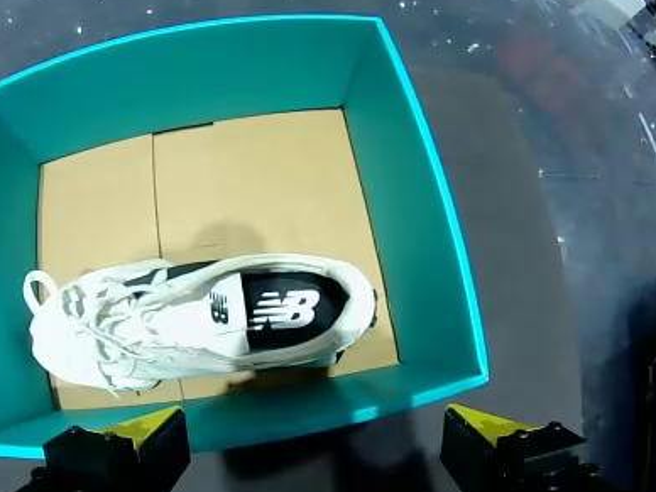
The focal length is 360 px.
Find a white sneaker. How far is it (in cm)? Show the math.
Pixel: (141, 325)
Edges: (196, 265), (206, 374)
Size in pixels = sqrt((206 - 196)**2 + (374 - 265)**2) = 109 px
Real size ~ 7.4 cm
Distance from the camera = focal length * real size / size in pixels = 360 * 7.4 / 109 = 24.4 cm
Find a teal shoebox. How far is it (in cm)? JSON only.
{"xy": [181, 76], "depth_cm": 26.4}
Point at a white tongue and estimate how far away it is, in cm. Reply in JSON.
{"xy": [212, 322], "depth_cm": 22.2}
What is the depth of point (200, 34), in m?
0.224
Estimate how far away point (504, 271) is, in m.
0.386
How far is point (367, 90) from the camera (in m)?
0.297
